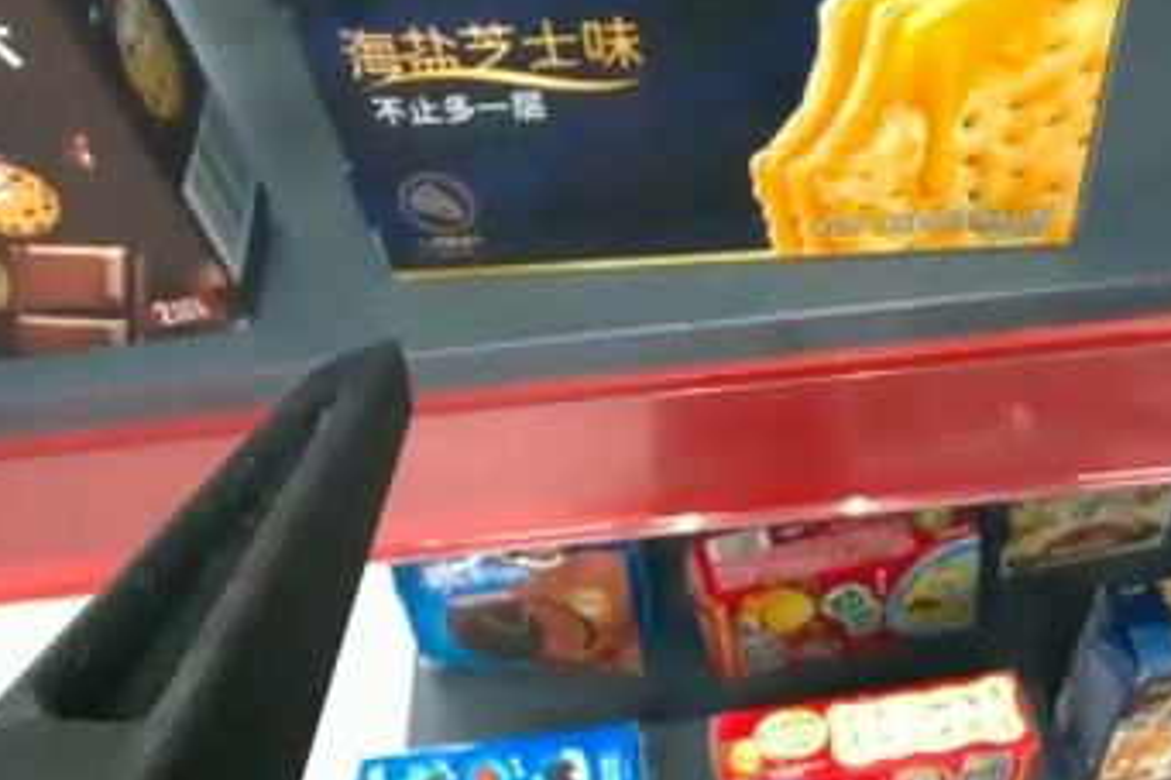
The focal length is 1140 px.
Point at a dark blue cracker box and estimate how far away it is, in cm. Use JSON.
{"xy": [616, 77], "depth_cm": 21.0}
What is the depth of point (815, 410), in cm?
23.9
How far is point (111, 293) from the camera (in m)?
0.233
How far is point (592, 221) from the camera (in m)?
0.238
